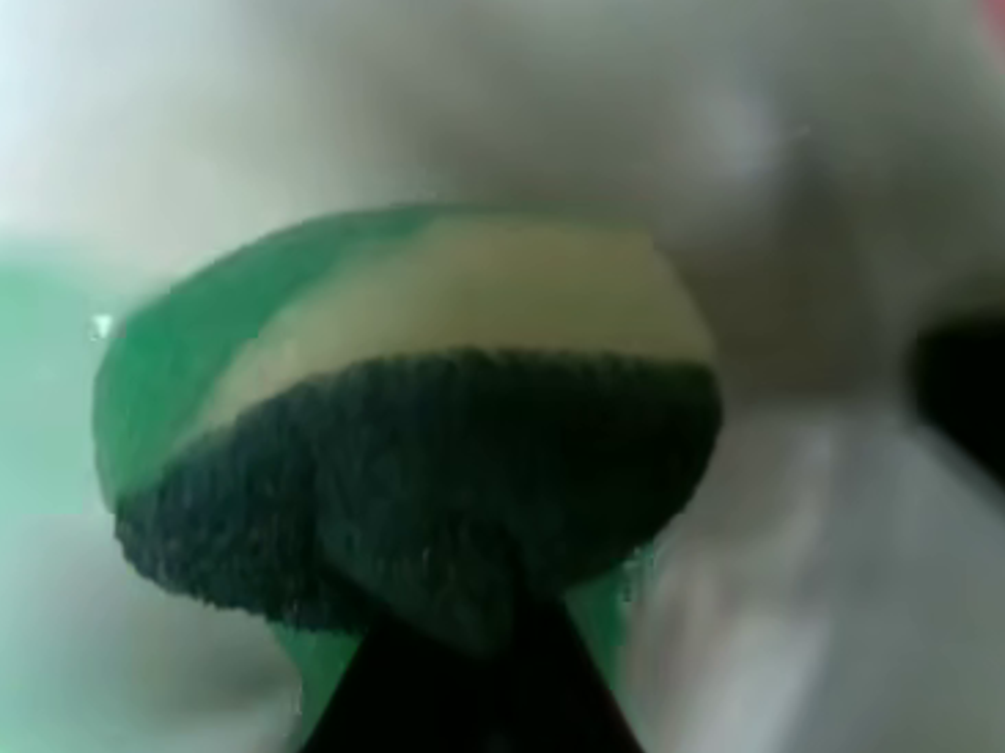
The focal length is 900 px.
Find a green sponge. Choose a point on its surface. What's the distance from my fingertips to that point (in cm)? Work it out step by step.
Where the fingertips would meet: at (470, 623), depth ≈ 9.5 cm
Green sponge: at (410, 430), depth ≈ 8.4 cm
Forward = object depth − fingertip depth = 8.4 − 9.5 = -1.1 cm
Right of the fingertips ≈ -0.6 cm
Down from the fingertips ≈ -2.2 cm
Total distance = √(forward² + right² + down²) = √((-1.1)² + (-0.6)² + (-2.2)²) = 2.5 cm
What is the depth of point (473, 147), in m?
0.096
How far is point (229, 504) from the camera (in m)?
0.086
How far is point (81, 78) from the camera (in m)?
0.087
